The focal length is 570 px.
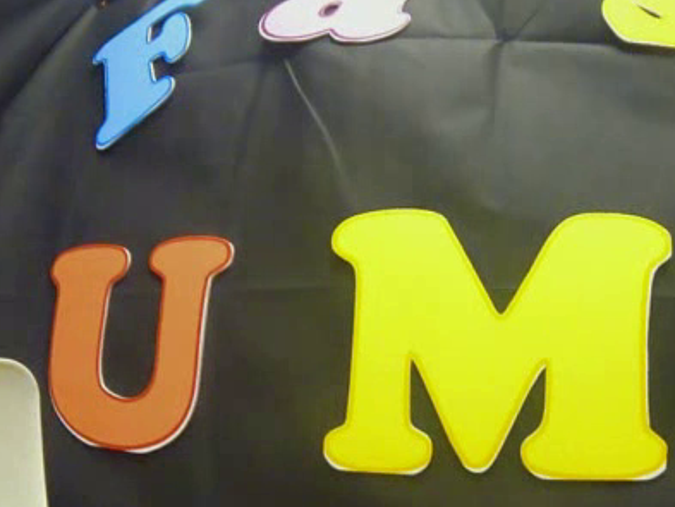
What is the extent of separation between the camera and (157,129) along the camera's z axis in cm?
83.8

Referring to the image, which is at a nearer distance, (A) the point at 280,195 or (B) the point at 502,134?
(B) the point at 502,134

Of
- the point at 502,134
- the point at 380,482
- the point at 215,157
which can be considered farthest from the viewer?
the point at 215,157

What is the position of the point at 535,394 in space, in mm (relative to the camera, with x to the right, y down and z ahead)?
(197, 159, 508)

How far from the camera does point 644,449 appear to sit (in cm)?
44.9

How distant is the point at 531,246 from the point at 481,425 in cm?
22.2

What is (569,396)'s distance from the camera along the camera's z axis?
49.4 centimetres

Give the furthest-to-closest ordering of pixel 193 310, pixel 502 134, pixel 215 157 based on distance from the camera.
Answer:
pixel 215 157 > pixel 193 310 > pixel 502 134

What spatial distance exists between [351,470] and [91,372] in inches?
16.84

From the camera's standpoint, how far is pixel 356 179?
0.670 metres

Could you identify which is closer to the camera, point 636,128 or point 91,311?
point 636,128

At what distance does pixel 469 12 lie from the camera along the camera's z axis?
72.4 cm

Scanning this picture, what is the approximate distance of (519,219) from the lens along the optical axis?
57.7cm

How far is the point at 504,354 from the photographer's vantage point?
531 millimetres

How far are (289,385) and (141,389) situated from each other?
232 mm

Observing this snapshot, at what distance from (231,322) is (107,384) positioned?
9.11 inches

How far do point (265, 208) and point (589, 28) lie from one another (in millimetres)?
501

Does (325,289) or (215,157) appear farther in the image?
(215,157)

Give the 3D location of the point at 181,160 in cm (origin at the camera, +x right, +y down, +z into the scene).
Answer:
(-23.9, -16.3, 79.5)

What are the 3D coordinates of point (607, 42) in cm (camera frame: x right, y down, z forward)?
(31.8, -34.3, 63.1)

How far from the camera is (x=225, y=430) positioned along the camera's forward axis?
62.8 centimetres

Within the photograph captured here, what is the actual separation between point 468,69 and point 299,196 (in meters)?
0.280

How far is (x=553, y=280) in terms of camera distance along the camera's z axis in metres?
0.537
